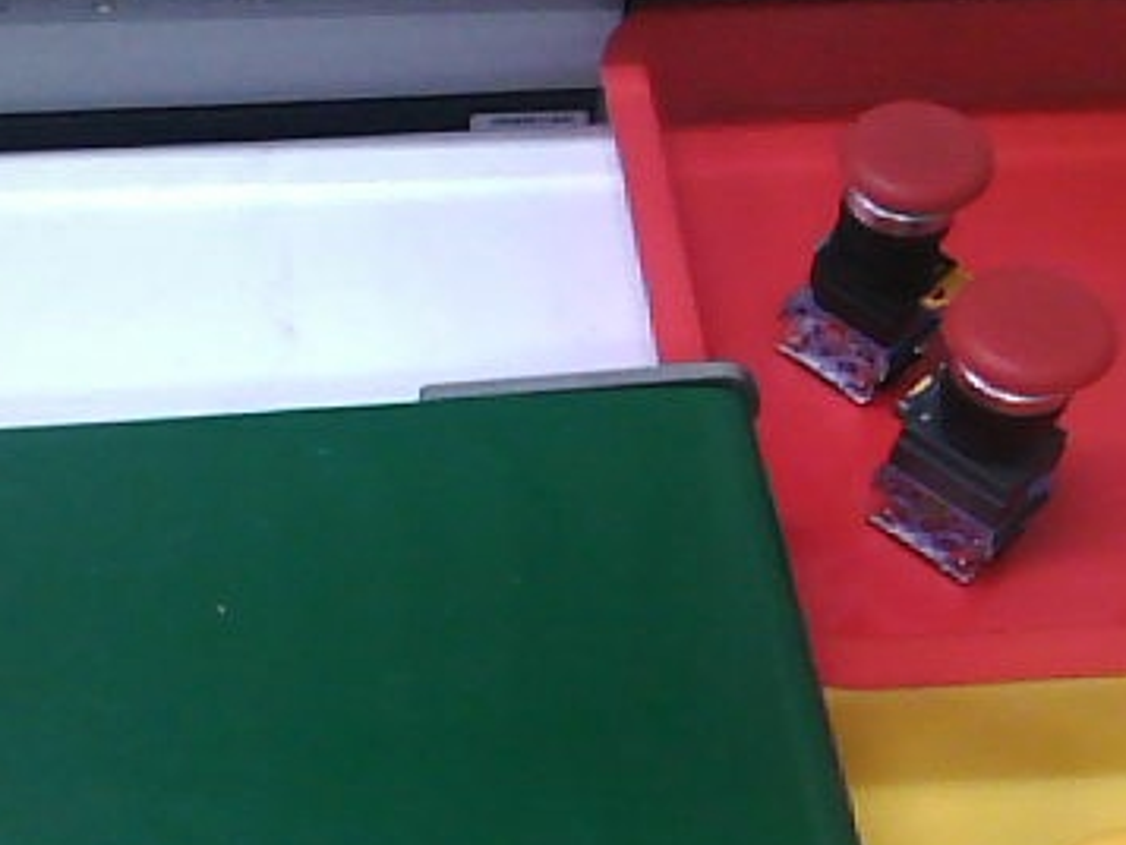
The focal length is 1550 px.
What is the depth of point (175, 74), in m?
0.497
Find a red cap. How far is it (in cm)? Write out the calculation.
Pixel: (916, 156)
Edge pixels: (843, 159), (991, 159)
Span in the image = 991 − 843 = 148 px
Actual span ≈ 3.6 cm
Depth = focal length × actual span ÷ span in the image = 1550 × 3.6 ÷ 148 = 37.7 cm
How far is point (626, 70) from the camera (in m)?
0.478
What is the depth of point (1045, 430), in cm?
37.3
